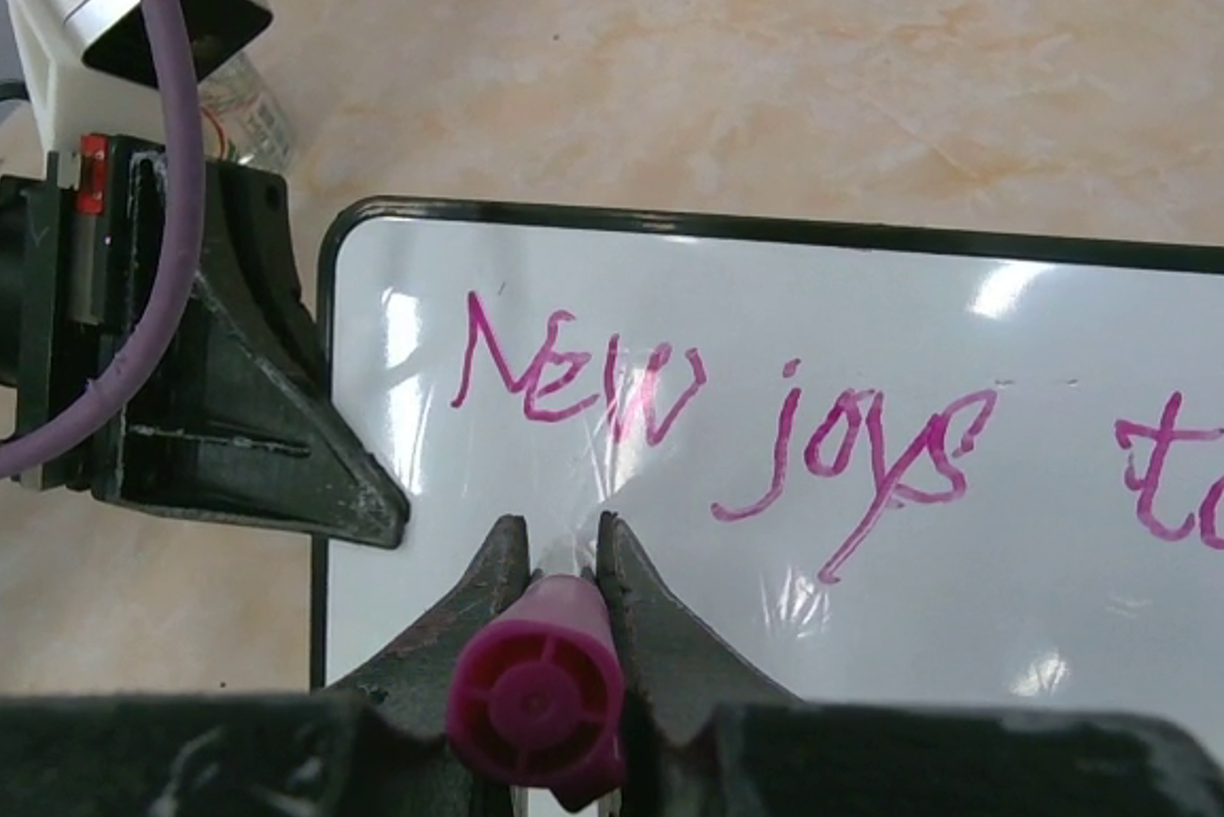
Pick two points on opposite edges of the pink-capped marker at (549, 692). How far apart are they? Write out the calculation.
Physical size ≈ 1.5 cm
Edge pixels: (449, 695), (621, 691)
Size in pixels = √((621 - 449)² + (695 - 691)²) = 172 px
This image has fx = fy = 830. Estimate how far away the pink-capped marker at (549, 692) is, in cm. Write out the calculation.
Distance = focal length × physical size / size in pixels = 830 × 1.5 / 172 = 7.2 cm
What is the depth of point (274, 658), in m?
0.332
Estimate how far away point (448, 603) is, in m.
0.103
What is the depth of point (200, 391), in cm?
23.6
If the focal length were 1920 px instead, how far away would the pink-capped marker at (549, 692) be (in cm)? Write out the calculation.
Distance = focal length × physical size / size in pixels = 1920 × 1.5 / 172 = 16.7 cm
